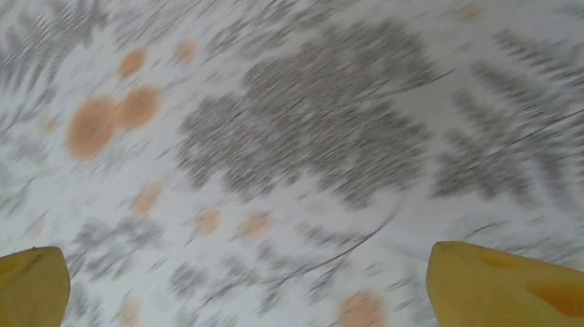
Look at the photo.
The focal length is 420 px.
Estimate the left/right move needed to align the gripper with the floral cloth @ x=259, y=72. Answer in meters. Just the number. Positive means left.
=> -0.011
Is the floral cloth @ x=259, y=72 still farther away than 0.3 meters along the line the tool tip is pointing? Return a boolean.
=> False
